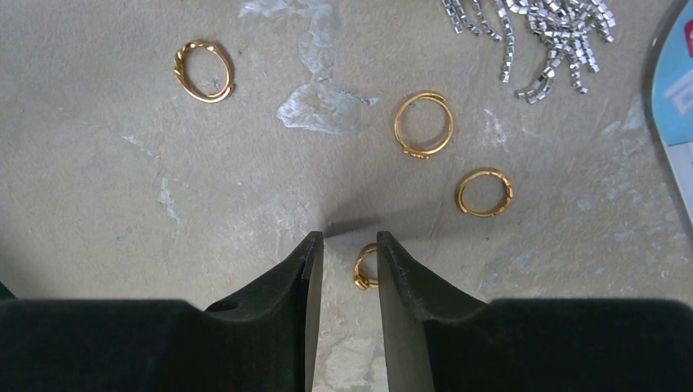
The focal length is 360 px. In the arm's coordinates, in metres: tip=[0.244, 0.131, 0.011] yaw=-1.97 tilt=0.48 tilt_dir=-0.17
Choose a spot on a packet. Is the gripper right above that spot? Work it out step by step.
Packet: at (674, 82)
Going straight down, the gripper lands at: (350, 232)
Error right in the picture ≈ 0.107 m
Error up in the picture ≈ 0.063 m
Picture right, in the arm's axes = (cos(yaw), sin(yaw)) = (cos(-1.97), sin(-1.97)) = (-0.389, -0.921)
Picture up, in the arm's axes = (-sin(yaw), cos(yaw)) = (0.921, -0.389)
Move = error right * picture right + error up * picture up = 0.107 * (-0.389, -0.921) + 0.063 * (0.921, -0.389) = (0.016, -0.123) m
New position = tip + move = (0.244, 0.131) + (0.016, -0.123) = (0.260, 0.008) m
Distance to move = sqrt(0.016^2 + (-0.123)^2) = 0.124 m
Lined up (within 0.02 m)? 0.124 >= 0.02, so no
